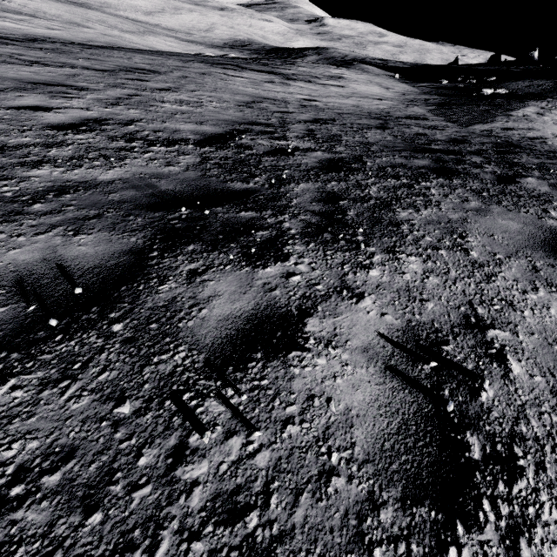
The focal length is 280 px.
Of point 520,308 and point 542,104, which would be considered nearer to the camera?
point 520,308

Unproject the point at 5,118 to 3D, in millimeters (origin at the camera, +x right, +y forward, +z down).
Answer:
(-3988, 4070, -2334)

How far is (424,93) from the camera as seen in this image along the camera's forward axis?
2095cm

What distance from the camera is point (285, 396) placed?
1.41 meters

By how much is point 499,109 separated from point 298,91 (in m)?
11.1

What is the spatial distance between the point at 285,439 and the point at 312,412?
18cm

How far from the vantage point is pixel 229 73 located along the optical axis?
38.4 feet

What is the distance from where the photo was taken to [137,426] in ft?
4.09

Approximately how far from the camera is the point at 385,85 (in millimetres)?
20984

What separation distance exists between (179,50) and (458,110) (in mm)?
60127

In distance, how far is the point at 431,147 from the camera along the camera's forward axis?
22.5 feet

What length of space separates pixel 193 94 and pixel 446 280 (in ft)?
27.0

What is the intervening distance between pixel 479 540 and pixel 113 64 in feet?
40.8

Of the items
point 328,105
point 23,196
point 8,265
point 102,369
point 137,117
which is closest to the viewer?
point 102,369

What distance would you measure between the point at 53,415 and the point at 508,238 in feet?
13.6

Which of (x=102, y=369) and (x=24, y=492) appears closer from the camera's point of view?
(x=24, y=492)

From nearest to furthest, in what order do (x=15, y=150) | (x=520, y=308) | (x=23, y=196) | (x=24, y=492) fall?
(x=24, y=492) → (x=520, y=308) → (x=23, y=196) → (x=15, y=150)

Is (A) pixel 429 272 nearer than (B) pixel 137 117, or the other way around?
(A) pixel 429 272

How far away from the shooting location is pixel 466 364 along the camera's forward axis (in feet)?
5.58

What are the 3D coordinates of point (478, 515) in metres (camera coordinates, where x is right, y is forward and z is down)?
(0.82, 1.14, 0.97)

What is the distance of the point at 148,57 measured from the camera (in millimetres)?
11031

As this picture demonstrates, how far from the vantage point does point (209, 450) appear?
120 centimetres

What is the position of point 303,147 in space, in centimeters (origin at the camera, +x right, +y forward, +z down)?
(48, 534, -251)
